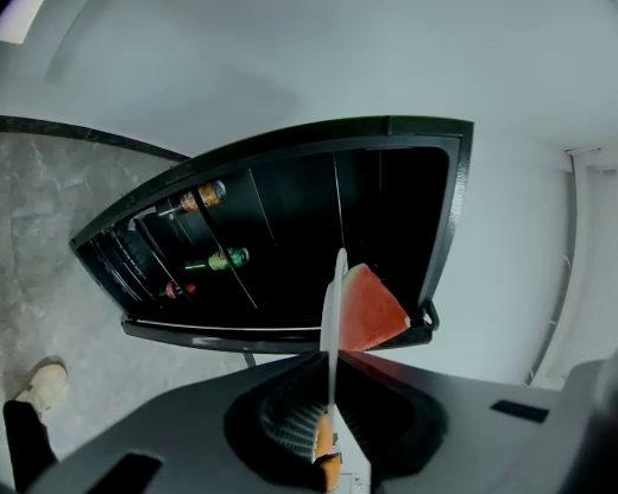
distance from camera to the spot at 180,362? It's 0.737 meters away.
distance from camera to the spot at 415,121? It's 0.157 meters away.
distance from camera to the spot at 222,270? It's 0.568 meters away.
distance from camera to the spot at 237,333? It's 0.407 meters away.
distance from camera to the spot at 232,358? It's 1.131 meters away.
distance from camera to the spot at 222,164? It's 0.210 meters away.
